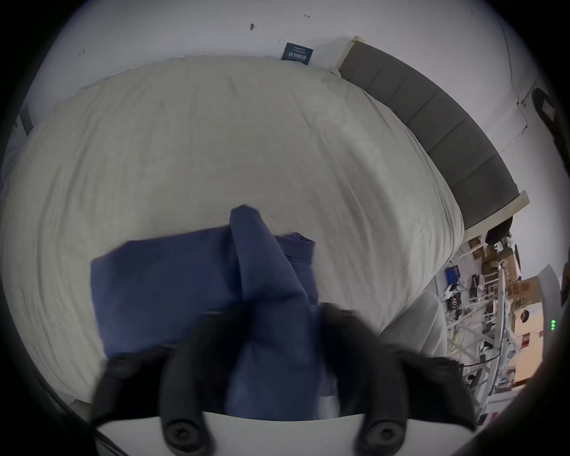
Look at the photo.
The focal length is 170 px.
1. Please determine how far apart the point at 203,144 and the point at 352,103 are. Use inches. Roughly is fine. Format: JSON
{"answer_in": 21}
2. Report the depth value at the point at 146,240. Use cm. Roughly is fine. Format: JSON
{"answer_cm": 14}
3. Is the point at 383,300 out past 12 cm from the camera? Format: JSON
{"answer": true}
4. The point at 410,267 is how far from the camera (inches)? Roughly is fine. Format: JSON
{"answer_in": 10}
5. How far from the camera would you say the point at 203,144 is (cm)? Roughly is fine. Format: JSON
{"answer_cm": 21}
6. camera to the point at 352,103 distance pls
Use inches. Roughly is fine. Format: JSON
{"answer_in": 18}
